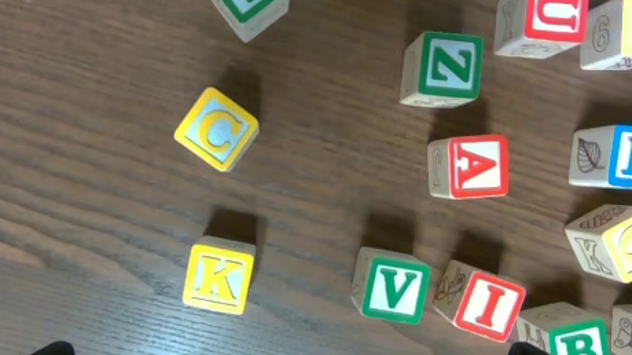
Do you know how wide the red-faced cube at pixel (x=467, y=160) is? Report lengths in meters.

approximately 0.038m

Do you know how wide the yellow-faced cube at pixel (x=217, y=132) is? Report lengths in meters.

approximately 0.032m

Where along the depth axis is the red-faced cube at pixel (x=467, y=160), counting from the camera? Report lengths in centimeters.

approximately 21.4cm

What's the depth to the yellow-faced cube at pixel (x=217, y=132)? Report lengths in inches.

approximately 8.2in

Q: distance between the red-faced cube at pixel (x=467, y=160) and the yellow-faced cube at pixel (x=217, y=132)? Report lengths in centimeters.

approximately 12.0cm

